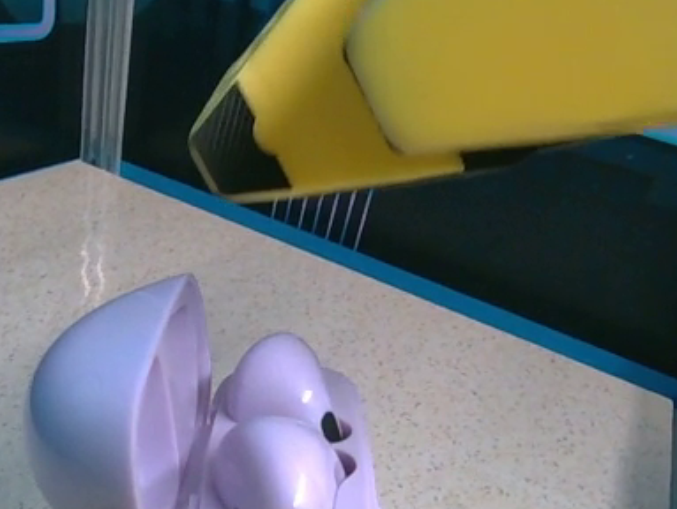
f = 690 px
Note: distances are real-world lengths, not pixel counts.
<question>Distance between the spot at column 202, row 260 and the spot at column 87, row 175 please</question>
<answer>The distance is about 233 millimetres.</answer>
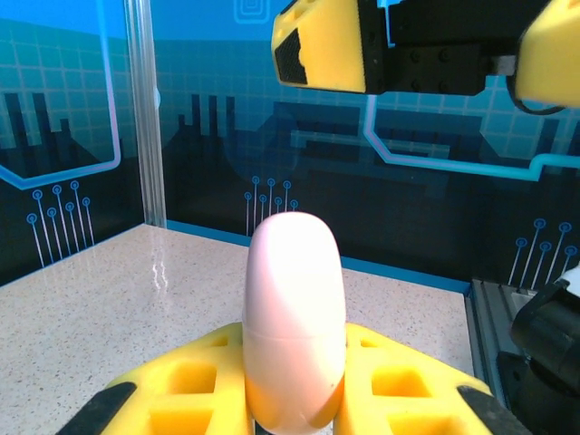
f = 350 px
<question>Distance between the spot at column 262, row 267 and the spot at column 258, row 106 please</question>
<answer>The distance is about 696 millimetres.</answer>
